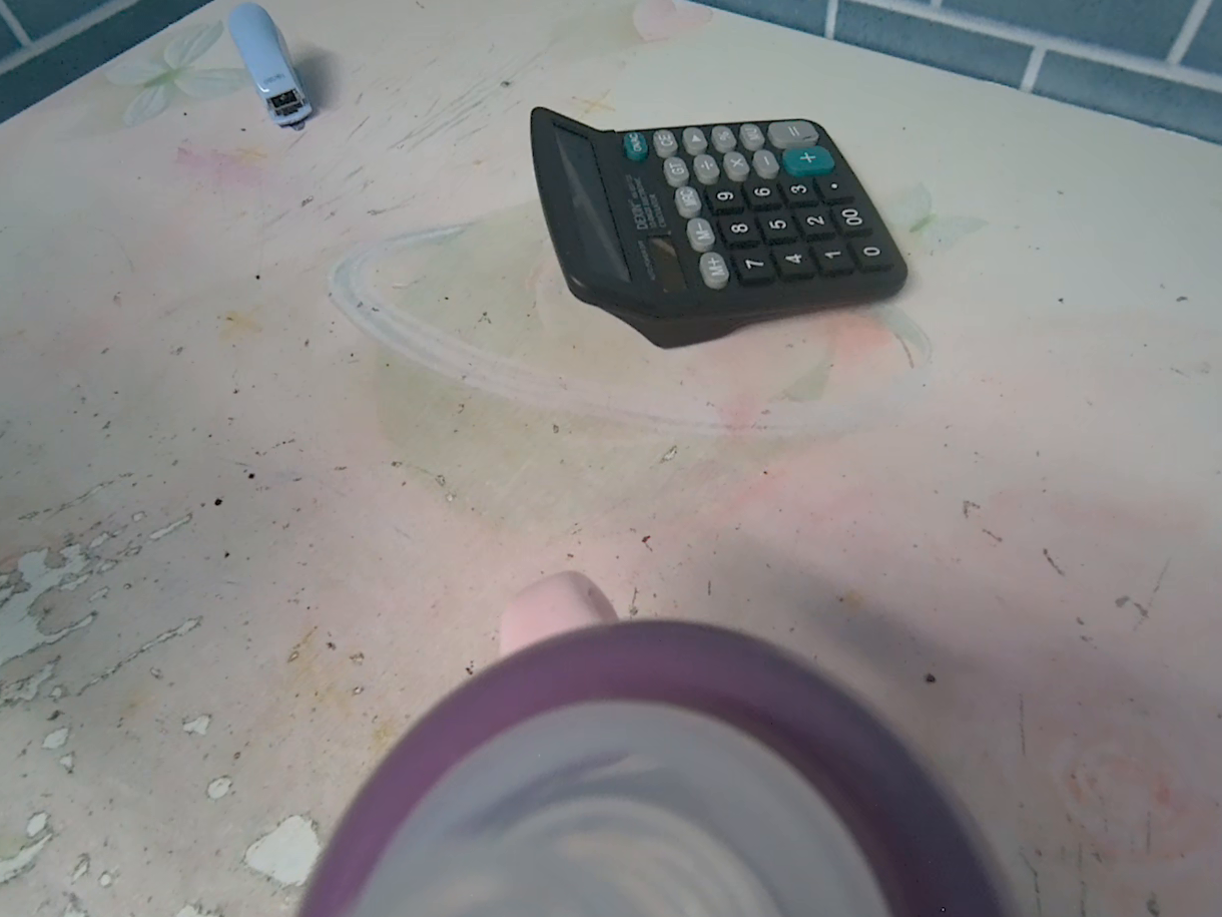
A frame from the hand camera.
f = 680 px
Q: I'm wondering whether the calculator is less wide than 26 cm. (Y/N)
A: Y.
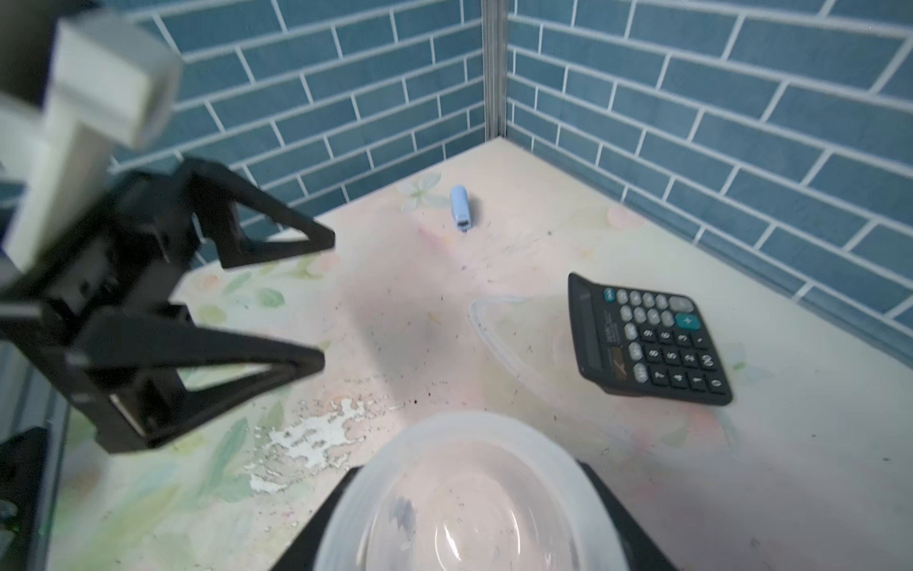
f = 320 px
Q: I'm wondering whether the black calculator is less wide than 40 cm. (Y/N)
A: Y.
